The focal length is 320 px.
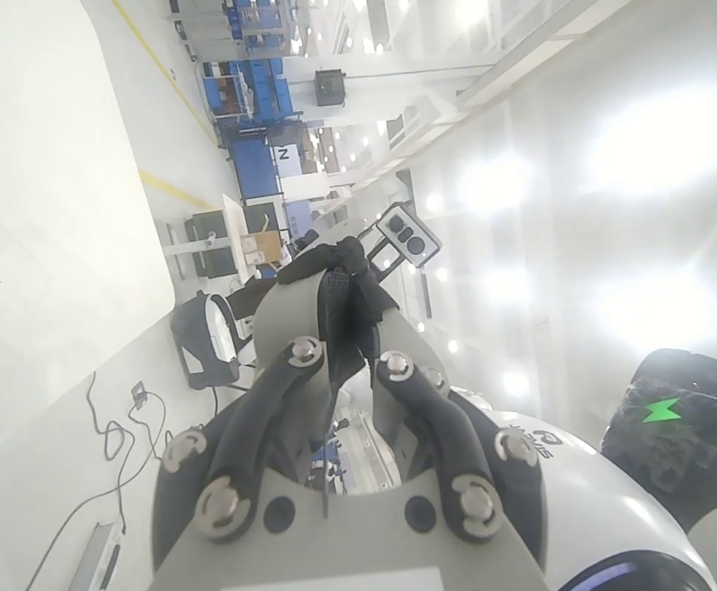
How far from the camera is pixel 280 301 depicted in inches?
4.74

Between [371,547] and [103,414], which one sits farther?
[103,414]

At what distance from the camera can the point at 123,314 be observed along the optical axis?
0.511 m

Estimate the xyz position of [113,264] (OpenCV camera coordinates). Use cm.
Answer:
(-38.5, -5.0, 51.2)

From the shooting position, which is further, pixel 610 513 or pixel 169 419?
pixel 169 419

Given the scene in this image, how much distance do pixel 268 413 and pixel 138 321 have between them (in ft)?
1.930

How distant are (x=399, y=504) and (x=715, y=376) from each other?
0.667 m

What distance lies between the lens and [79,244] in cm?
43.9

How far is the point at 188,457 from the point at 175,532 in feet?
0.043

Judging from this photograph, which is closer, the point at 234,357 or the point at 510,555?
the point at 510,555

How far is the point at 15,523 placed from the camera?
96.2cm

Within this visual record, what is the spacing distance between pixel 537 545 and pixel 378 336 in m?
0.061

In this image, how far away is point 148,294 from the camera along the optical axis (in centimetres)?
61.1

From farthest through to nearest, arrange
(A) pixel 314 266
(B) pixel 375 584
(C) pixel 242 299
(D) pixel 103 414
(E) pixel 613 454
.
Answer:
1. (C) pixel 242 299
2. (D) pixel 103 414
3. (E) pixel 613 454
4. (A) pixel 314 266
5. (B) pixel 375 584

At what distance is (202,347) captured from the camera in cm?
220.4

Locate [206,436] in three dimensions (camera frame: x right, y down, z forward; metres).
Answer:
(-0.035, 0.032, 0.078)

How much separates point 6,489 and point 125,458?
1.859 ft

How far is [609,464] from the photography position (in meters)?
0.448

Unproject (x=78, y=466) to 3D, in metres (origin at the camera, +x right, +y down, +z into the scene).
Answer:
(-1.018, 0.618, 1.224)

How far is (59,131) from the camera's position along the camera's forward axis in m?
0.440

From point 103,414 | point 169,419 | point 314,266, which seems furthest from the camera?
point 169,419

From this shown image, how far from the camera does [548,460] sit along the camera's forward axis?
420mm
